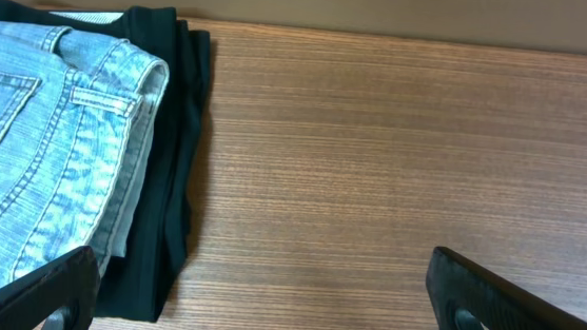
(1) Along the approach vector, what's the offset from the TCP to the denim at (45, 93)?
Solution: approximately 7.1 inches
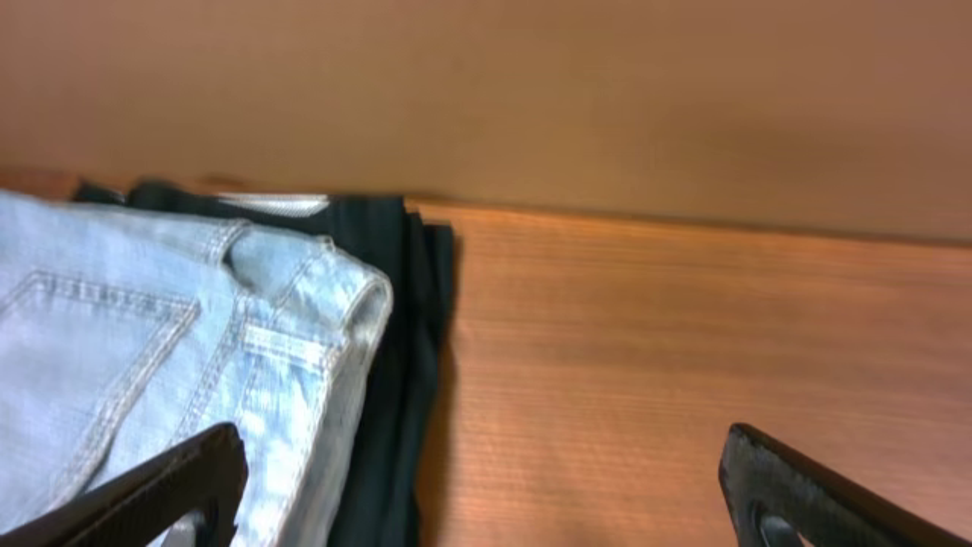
(2) Along the approach vector, what's the offset from the TCP to the denim at (187, 321)?
Solution: approximately 5.6 inches
